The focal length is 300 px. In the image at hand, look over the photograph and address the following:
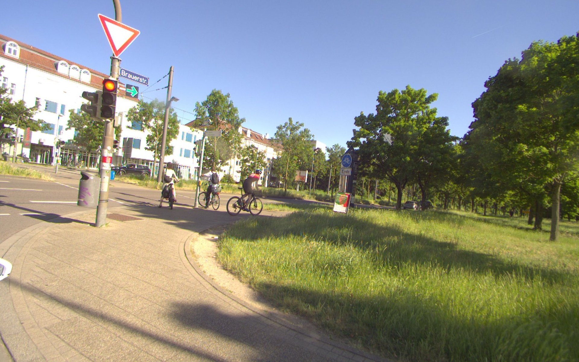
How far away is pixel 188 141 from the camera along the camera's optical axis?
63.8 m

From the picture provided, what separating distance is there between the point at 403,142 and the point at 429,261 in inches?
804

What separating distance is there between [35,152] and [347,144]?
2011 inches

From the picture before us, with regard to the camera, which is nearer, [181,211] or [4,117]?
[181,211]

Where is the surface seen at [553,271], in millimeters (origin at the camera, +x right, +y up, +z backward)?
(5819, -1745, -6601)

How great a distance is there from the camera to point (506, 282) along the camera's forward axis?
5.51 metres

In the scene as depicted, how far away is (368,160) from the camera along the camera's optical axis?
29.2m

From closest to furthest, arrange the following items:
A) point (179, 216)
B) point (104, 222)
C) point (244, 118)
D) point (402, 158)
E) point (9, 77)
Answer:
point (104, 222) → point (179, 216) → point (402, 158) → point (244, 118) → point (9, 77)

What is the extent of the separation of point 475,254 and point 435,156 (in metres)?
15.6

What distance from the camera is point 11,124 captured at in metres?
35.5

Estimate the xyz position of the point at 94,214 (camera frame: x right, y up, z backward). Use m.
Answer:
(-5.44, -0.68, -8.26)

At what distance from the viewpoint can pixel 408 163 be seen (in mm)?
22595

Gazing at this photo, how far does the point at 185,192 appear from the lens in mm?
22197

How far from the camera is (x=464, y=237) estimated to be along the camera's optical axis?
11416 mm

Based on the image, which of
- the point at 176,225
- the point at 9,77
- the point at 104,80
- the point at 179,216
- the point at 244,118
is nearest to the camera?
the point at 104,80

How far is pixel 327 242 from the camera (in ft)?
22.1

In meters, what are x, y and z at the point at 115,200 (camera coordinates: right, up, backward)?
(-7.30, -0.45, -12.38)

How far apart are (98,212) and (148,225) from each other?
88.1 inches

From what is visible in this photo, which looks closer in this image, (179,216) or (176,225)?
(176,225)

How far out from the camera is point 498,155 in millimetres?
15687

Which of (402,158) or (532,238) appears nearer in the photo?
(532,238)

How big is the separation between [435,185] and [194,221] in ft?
110

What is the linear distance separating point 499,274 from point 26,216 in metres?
10.4
